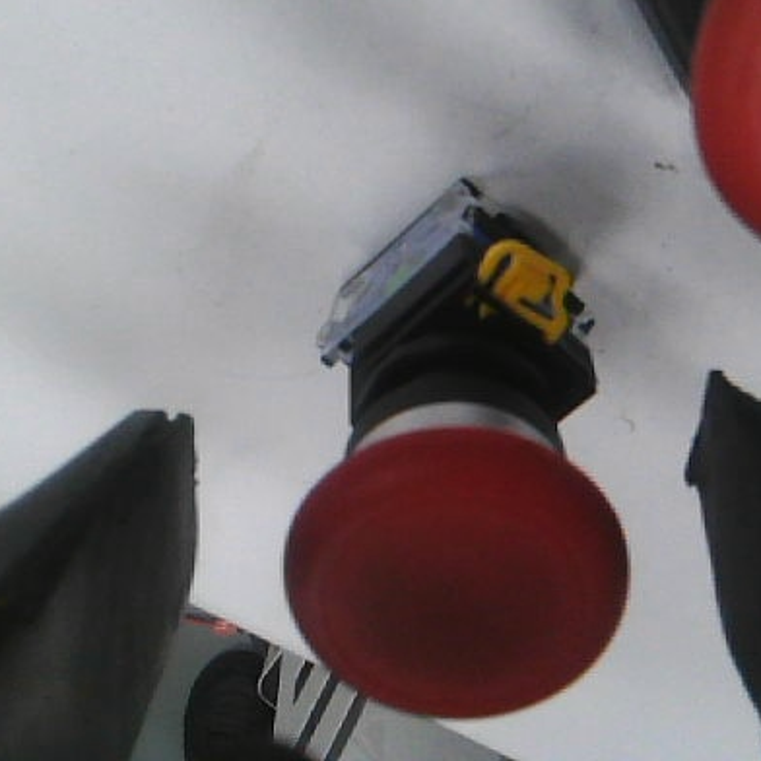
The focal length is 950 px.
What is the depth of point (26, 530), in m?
0.082
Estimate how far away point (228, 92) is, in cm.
16.0
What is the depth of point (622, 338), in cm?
17.8
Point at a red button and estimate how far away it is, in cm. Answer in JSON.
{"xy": [457, 565], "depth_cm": 10.3}
